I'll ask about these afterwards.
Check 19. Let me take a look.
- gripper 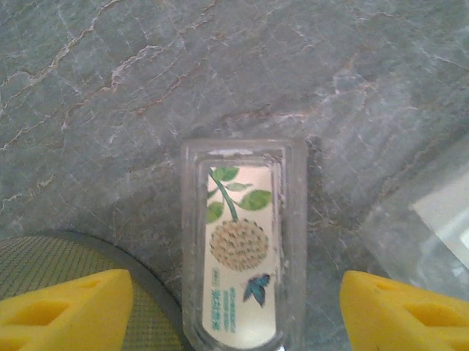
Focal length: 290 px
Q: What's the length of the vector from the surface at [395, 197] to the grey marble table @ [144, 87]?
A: 6.5 inches
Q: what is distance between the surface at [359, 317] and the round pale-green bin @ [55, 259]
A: 6.0 inches
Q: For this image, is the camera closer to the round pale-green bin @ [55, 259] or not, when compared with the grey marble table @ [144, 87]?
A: Yes
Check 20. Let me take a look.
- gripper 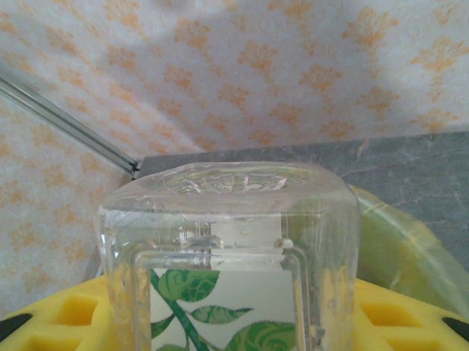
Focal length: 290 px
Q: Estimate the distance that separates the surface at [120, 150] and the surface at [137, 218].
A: 30.6 inches
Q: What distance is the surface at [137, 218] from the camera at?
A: 2.4 inches
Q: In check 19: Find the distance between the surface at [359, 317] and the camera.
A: 3.2 inches
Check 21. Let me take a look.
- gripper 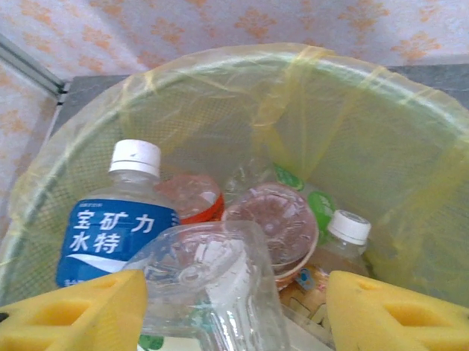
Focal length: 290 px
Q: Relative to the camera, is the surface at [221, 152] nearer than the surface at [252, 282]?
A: No
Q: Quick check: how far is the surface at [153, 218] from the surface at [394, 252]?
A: 7.1 inches
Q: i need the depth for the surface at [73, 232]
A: 6.1 inches
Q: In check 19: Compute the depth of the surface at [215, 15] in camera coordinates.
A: 6.9 inches
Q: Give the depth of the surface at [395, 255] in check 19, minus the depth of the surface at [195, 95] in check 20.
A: -13.5 inches
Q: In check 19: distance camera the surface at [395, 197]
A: 6.3 inches
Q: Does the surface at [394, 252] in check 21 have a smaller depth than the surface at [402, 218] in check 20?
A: No
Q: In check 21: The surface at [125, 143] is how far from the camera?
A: 7.1 inches
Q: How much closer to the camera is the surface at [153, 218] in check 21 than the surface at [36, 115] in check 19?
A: 1.9 inches
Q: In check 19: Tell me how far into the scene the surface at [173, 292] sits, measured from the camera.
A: 7.5 inches
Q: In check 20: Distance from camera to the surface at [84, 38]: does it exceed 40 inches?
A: No
